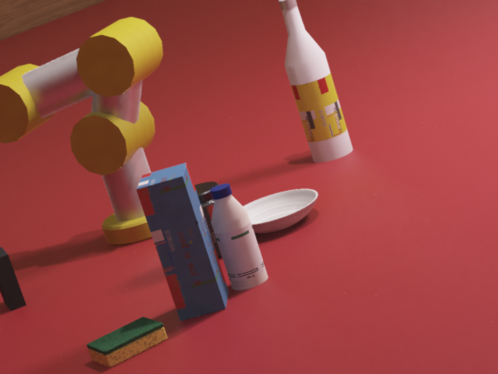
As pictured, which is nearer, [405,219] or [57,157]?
[405,219]

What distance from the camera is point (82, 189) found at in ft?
10.347

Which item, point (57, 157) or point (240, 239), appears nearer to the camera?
point (240, 239)

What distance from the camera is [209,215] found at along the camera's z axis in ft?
7.827

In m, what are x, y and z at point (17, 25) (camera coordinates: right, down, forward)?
(-0.925, -0.645, 6.100)

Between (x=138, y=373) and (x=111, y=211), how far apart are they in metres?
0.907

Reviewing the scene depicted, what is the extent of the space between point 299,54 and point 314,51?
0.097ft

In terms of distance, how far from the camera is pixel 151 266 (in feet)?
8.148

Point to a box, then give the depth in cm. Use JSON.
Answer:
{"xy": [9, 284], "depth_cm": 246.9}

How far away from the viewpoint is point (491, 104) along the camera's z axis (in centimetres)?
281.3

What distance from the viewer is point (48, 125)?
397.6 centimetres

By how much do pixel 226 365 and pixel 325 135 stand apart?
2.888ft

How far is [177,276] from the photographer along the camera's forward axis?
216.0 centimetres

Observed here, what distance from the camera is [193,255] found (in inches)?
84.67

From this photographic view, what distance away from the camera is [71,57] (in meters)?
2.594

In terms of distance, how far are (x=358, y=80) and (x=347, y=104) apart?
0.198m

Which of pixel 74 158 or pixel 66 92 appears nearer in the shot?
pixel 66 92

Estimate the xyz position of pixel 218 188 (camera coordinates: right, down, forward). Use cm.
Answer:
(-4.5, 0.2, 221.4)
